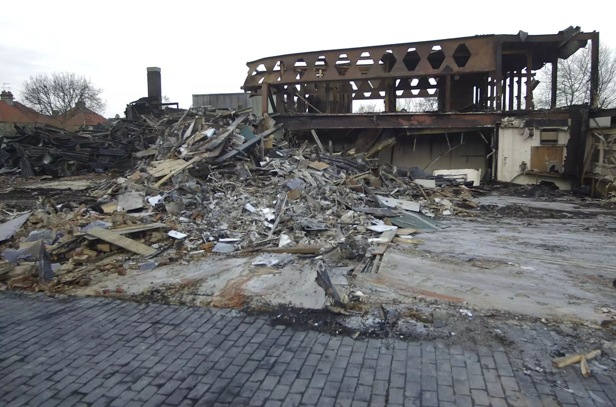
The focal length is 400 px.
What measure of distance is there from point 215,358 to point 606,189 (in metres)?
11.5

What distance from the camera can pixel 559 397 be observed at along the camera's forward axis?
2816mm

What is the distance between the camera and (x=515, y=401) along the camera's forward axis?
2781 millimetres

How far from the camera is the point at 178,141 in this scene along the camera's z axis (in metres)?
12.2

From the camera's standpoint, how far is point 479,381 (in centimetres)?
303

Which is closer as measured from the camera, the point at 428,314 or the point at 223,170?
the point at 428,314

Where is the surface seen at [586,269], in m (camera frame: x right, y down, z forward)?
(3.66, 0.87, 5.33)

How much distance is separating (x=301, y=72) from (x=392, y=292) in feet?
39.3

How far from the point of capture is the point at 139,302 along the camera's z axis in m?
4.75

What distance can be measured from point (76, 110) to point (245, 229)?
42791mm

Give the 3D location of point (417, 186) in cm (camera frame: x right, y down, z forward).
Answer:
(309, -49, 1142)

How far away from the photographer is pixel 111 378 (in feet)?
10.6

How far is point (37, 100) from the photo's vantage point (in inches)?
1668

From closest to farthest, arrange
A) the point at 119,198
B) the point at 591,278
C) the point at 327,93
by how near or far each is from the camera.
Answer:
the point at 591,278, the point at 119,198, the point at 327,93

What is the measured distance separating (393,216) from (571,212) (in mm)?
4387

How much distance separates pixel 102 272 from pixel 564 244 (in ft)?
23.7

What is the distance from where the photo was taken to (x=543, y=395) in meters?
2.84

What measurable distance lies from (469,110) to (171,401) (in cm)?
1679

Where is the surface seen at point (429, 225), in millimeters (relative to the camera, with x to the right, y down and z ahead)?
(2411, 436, 8031)

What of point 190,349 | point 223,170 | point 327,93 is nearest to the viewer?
point 190,349

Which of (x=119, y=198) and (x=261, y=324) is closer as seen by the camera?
(x=261, y=324)

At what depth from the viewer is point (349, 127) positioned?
47.1 feet

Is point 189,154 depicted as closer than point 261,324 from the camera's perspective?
No
